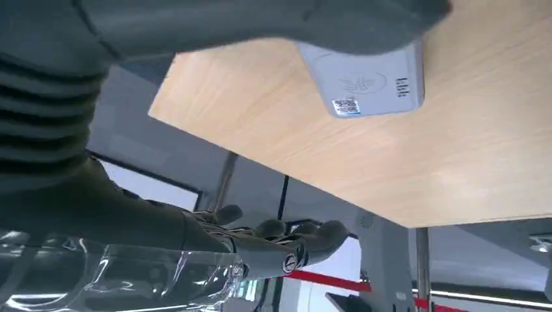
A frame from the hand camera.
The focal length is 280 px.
Is the surface at (230, 87) less than 5 inches from the camera?
no
depth from camera for the surface at (313, 99)
Give it in inches.
12.0
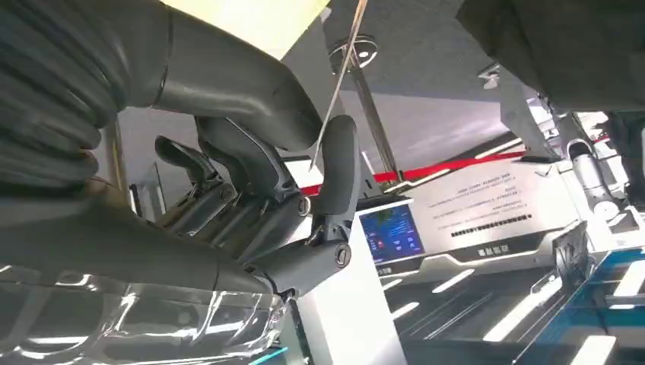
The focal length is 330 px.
Is the surface at (443, 272) less than 440 inches from the camera?
yes
depth from camera for the surface at (419, 81)
Give it in inches.
110.3
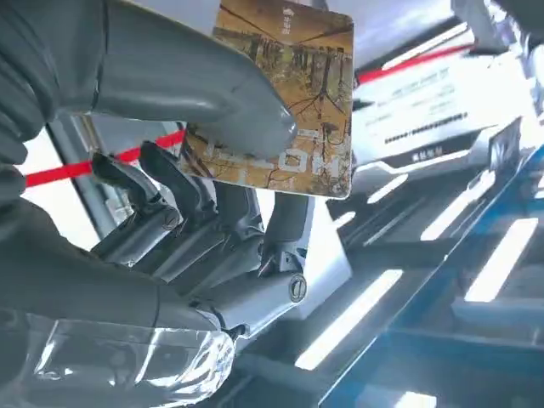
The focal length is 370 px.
Is the surface at (487, 178) less than 120 inches from the camera?
no
depth from camera for the surface at (461, 222)
Give it in inches.
163.8
